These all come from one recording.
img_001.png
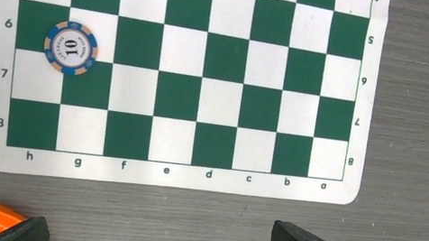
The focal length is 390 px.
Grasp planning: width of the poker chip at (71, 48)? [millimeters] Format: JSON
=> {"value_mm": 39}
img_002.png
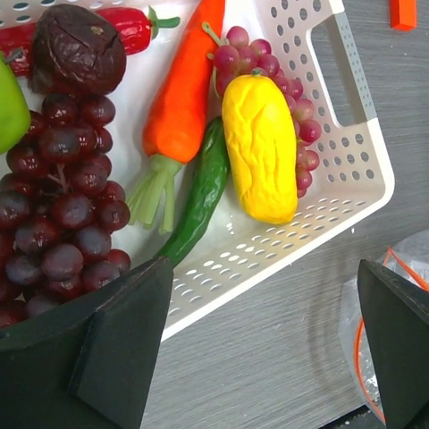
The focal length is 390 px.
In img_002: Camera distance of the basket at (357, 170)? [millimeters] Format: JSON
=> {"value_mm": 323}
